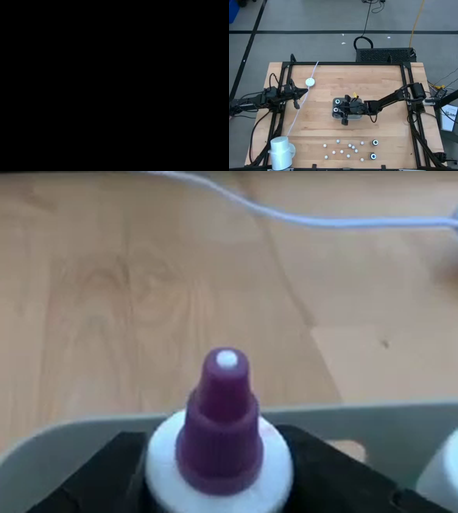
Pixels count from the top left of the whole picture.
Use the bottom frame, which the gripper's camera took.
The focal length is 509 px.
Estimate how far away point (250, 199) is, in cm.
37.7
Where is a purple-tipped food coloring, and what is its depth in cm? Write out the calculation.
Location: (219, 454)
Opposite edges: (148, 490), (288, 493)
Span in pixels = sqrt((288 - 148)^2 + (493 - 490)^2) = 140 px
True span: about 2.3 cm
Depth = focal length * true span / span in pixels = 509 * 2.3 / 140 = 8.4 cm
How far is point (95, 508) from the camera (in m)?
0.069
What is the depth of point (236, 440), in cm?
7.7
